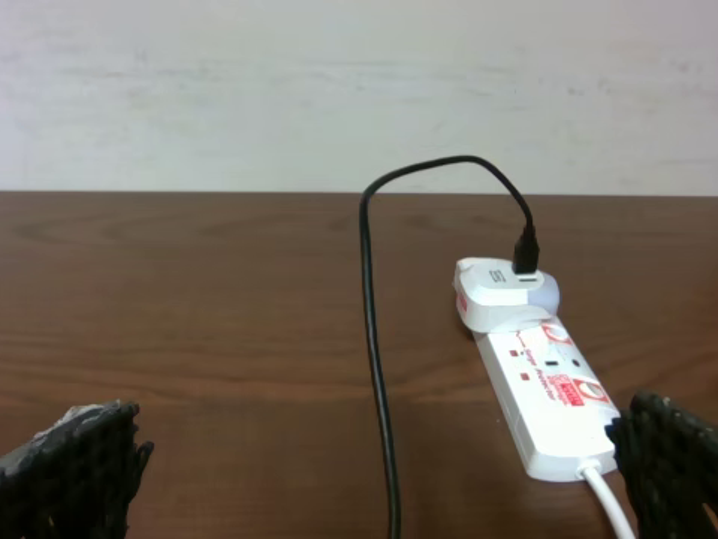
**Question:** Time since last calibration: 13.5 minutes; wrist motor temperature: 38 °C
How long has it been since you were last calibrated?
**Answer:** 13.5 minutes

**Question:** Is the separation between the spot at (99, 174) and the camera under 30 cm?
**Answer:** No

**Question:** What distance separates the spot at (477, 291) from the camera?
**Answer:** 33.8 cm

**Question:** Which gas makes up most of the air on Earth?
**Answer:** Nitrogen

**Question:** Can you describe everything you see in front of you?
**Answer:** A white power strip with red markings lies on a brown wood-grain surface, with a white adapter plugged into its far end. A black cable rises from the adapter and curves over towards the bottom of the view. Behind the surface is a pale wall, and my dark gripper fingers show at the lower corners.

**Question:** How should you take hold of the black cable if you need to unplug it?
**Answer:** Grip it by the stiff plug at its end and pull straight out, rather than tugging on the cord.

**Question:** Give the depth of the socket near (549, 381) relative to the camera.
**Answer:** 30.7 cm

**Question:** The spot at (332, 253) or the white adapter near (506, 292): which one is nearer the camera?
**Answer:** The white adapter near (506, 292)

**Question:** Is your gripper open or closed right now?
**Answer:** It is open.

